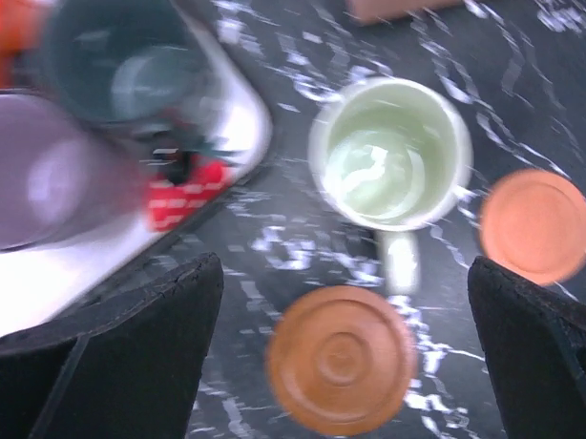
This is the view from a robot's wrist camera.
If the pale green cup @ <389, 153> were pushed to the left in the image, would it end up nearer the photo's centre?
A) yes
B) no
Answer: A
Of the mauve cup @ <47, 183> or the pale green cup @ <389, 153>, which would a left-moving sweep hit last?
A) the pale green cup
B) the mauve cup
Answer: B
